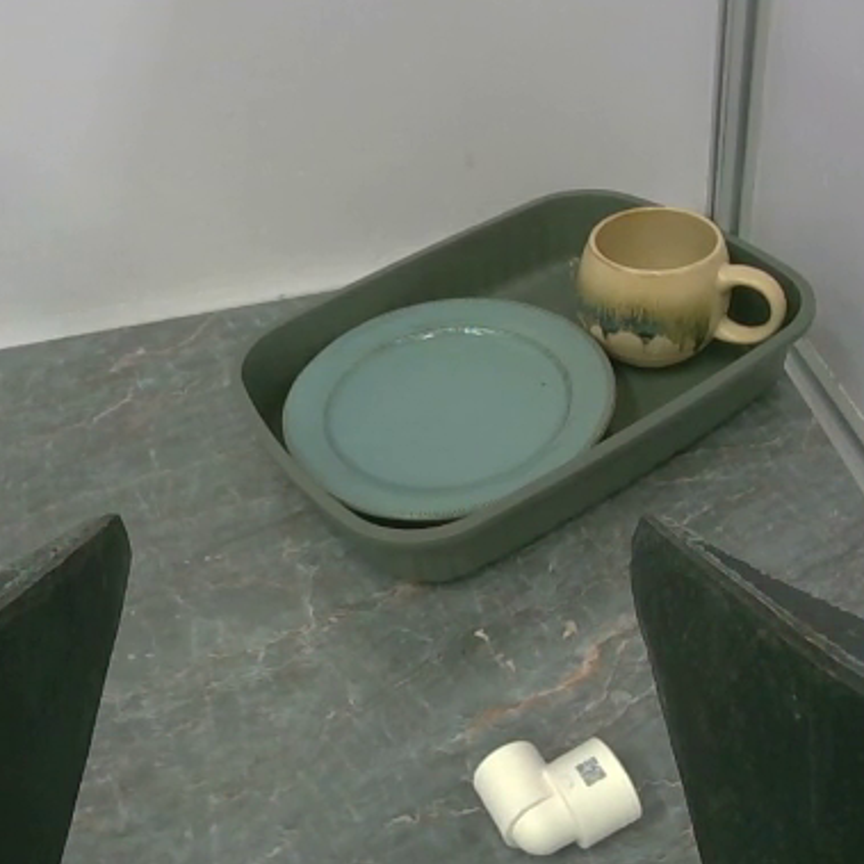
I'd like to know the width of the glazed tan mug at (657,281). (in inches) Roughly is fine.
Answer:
approx. 5 in
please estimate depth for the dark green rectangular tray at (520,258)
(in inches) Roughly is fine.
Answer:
approx. 28 in
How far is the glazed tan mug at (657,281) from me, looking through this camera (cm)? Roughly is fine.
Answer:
approx. 56 cm
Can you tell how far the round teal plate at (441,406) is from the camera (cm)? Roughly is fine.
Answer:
approx. 60 cm
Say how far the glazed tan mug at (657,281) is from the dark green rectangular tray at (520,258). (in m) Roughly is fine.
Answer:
approx. 0.17 m
